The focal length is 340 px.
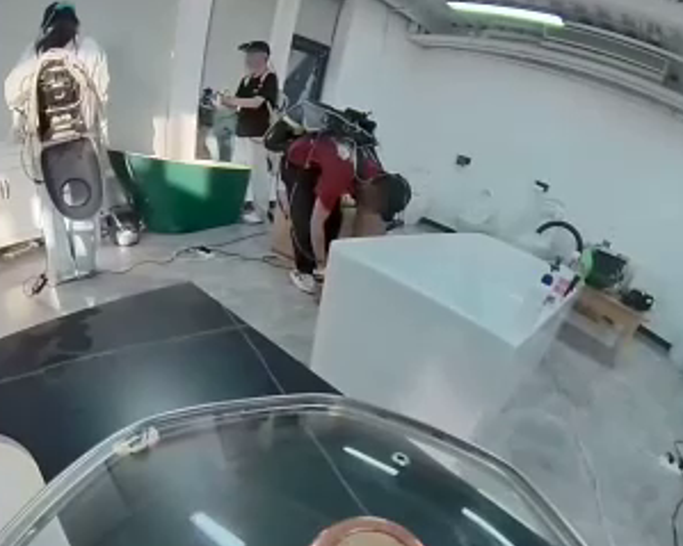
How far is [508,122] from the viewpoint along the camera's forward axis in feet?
13.51

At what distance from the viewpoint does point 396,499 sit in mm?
150

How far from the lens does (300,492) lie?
0.482ft

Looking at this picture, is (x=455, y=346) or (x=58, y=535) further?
(x=455, y=346)

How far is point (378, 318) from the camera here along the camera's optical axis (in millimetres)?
1132

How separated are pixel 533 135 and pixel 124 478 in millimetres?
4822

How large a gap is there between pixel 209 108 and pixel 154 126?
52.9 cm

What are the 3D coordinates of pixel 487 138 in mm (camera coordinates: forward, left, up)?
(4330, -1793, 1796)

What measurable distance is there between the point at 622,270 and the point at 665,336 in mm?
1106

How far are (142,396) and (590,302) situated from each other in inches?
137.54

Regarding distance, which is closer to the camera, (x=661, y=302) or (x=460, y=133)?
(x=661, y=302)

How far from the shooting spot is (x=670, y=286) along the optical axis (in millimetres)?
2891

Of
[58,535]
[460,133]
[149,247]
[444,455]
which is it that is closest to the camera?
[58,535]

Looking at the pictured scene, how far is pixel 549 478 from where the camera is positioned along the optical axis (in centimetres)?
108.8

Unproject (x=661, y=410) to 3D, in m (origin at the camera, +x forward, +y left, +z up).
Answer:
(1.749, -2.296, -0.785)

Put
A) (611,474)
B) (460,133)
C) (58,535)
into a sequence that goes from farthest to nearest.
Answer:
(460,133) → (611,474) → (58,535)

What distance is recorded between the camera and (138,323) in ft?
0.89

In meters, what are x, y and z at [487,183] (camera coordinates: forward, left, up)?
(4.404, -1.835, 1.221)

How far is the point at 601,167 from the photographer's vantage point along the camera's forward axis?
340.5cm

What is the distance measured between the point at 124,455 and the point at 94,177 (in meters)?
2.12

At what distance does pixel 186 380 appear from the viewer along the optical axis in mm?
216

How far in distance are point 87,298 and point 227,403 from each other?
6.639ft

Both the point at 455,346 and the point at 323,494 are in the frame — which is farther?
the point at 455,346
